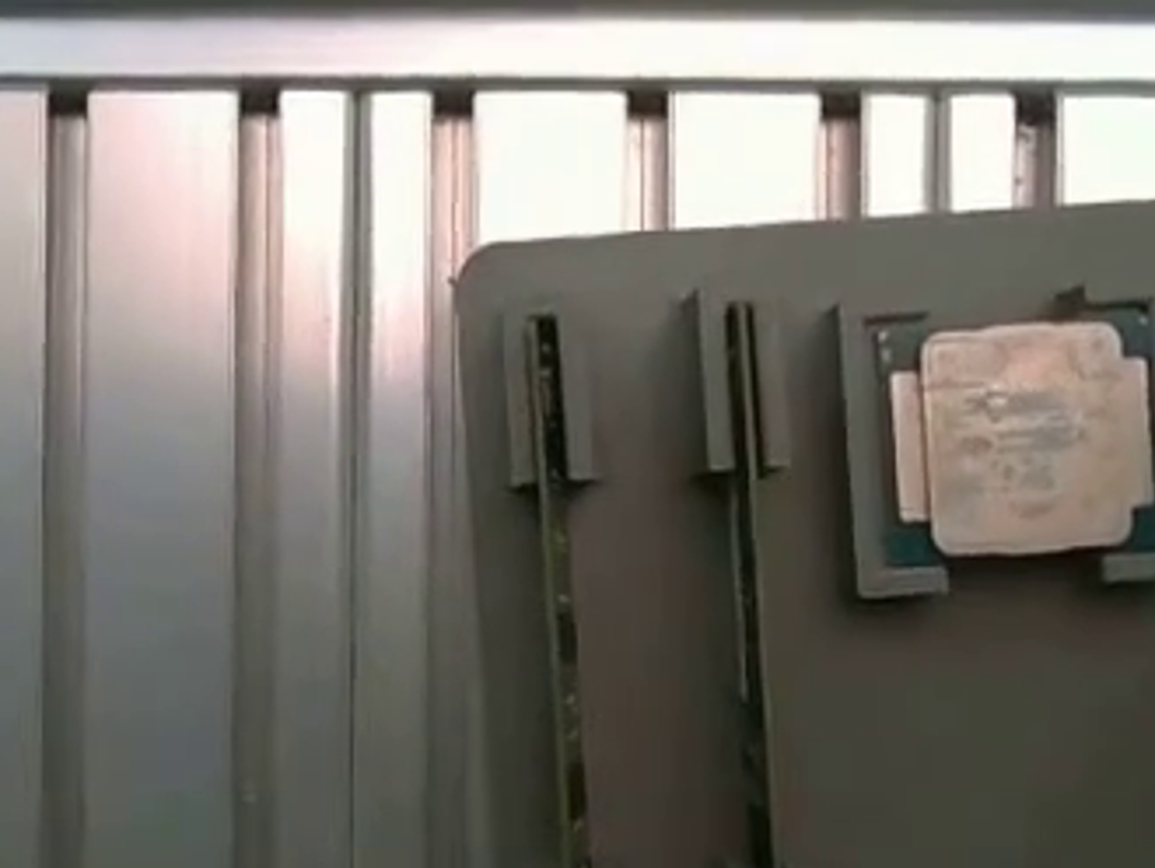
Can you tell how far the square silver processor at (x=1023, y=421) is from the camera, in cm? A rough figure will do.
26 centimeters

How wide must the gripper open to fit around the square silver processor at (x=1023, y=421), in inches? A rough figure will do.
2 inches

